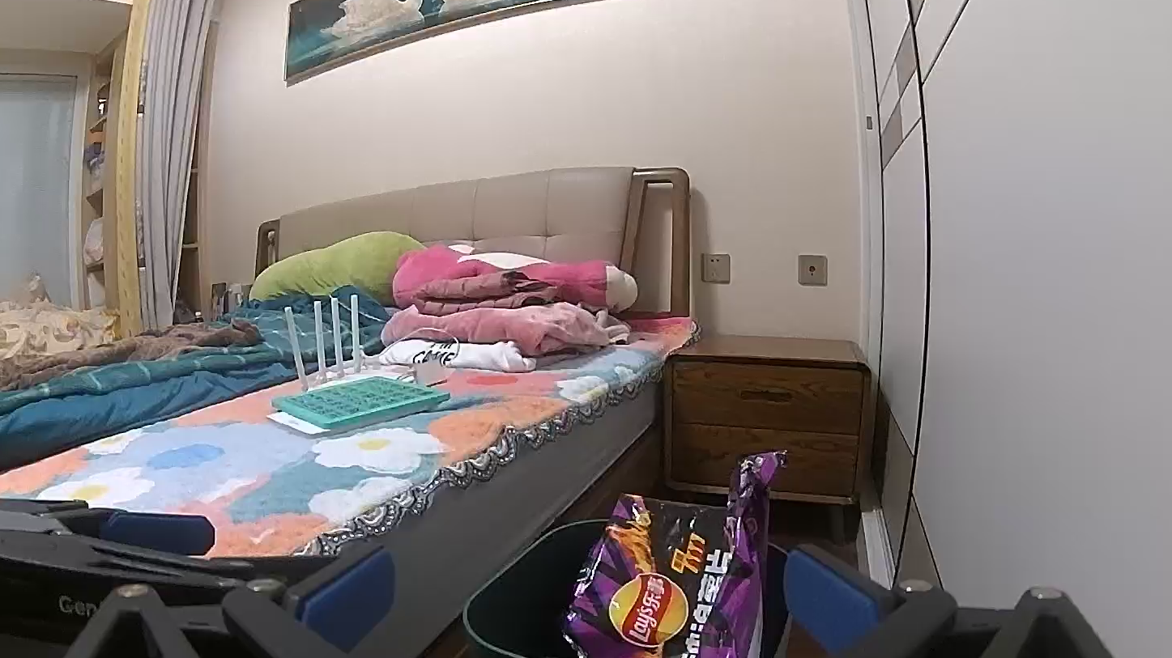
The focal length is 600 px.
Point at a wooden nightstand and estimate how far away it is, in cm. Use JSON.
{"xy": [769, 418], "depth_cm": 134.2}
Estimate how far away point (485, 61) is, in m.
1.723
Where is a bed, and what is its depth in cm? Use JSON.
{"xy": [364, 458], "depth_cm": 62.4}
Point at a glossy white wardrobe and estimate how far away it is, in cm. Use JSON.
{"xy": [1093, 345], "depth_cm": 25.8}
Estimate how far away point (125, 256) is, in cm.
185.6
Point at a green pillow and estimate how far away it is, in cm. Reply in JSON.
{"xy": [339, 260], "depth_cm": 168.3}
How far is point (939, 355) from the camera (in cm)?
68.9
